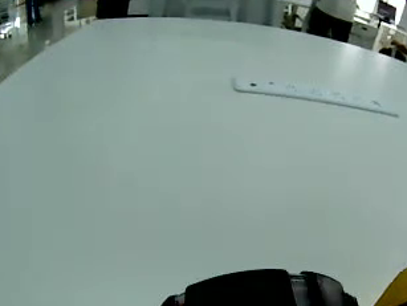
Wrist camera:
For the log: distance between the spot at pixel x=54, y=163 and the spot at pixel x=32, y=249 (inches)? 3.8 inches
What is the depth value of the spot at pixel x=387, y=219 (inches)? 8.3 inches
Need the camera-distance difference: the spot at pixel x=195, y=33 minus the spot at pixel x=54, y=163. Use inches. 16.1 inches
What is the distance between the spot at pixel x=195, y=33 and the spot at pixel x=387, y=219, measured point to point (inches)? 23.8 inches
